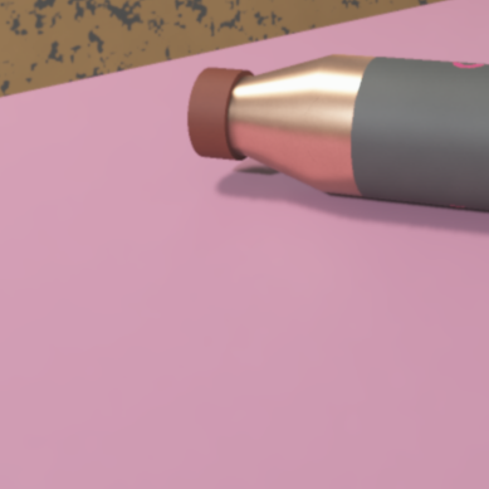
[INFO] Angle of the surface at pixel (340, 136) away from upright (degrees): 9
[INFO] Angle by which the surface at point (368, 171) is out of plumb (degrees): 19
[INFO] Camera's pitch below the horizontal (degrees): 23
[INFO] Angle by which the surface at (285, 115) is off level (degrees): 69
